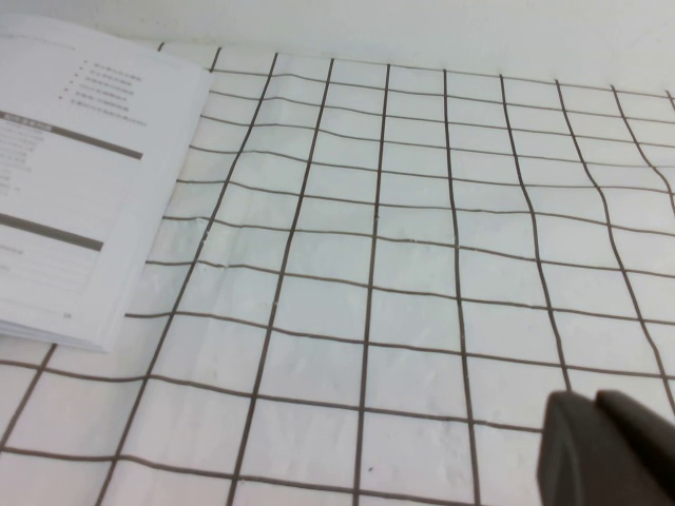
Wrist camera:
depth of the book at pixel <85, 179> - 37.9 cm
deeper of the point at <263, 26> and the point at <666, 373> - The point at <263, 26>
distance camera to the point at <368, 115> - 50.1 cm
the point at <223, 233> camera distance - 37.7 cm
